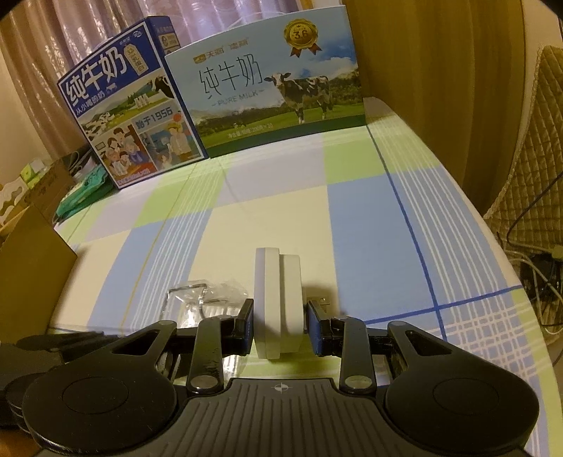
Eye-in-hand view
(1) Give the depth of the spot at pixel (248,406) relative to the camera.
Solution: ~4.9 cm
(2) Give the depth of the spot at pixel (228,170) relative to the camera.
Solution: ~38.9 cm
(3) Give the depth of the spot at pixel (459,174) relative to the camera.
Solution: ~60.1 cm
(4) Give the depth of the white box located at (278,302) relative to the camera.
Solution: ~12.8 cm
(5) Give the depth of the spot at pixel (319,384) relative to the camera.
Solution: ~5.7 cm
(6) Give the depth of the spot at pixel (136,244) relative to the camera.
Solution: ~32.9 cm
